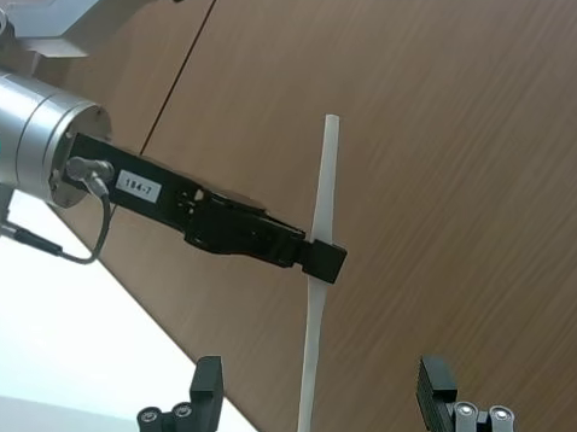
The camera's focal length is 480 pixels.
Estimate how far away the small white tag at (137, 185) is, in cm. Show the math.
Physical size ≈ 2.1 cm
Opposite edges: (119, 178), (159, 194)
Apparent size = √((159 - 119)² + (194 - 178)²) = 43 px
Distance = focal length × physical size / apparent size = 480 × 2.1 / 43 = 23.4 cm
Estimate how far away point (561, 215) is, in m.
0.410
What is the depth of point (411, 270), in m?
0.480
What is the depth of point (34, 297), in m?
0.561
